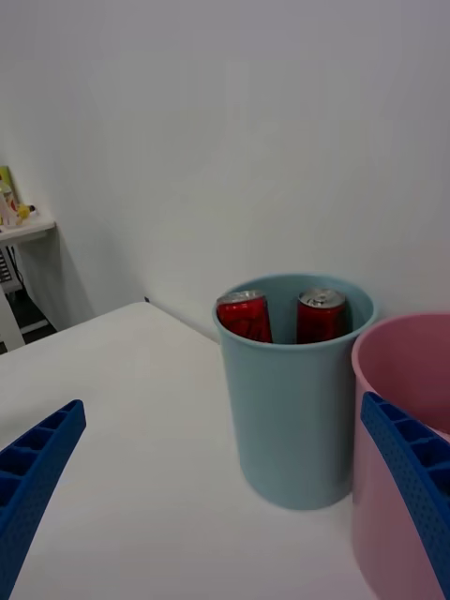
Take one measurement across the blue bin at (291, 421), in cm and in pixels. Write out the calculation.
Physical size ≈ 26.5 cm
Edges: (266, 499), (301, 274)
Size in pixels = √((301 − 266)² + (499 − 274)²) = 228 px
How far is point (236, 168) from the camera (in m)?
0.534
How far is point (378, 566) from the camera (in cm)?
31.5
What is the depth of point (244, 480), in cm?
45.2
